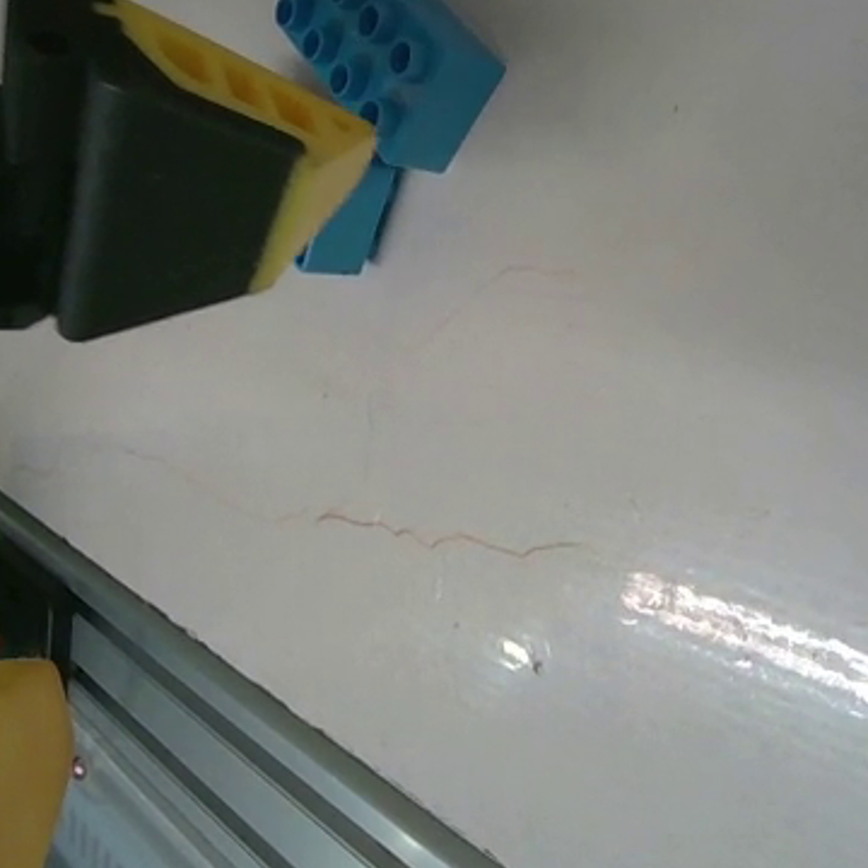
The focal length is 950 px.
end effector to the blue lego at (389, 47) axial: 167 millimeters
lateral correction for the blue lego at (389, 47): Left
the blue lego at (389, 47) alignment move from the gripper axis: Left 21 millimeters and up 40 millimeters
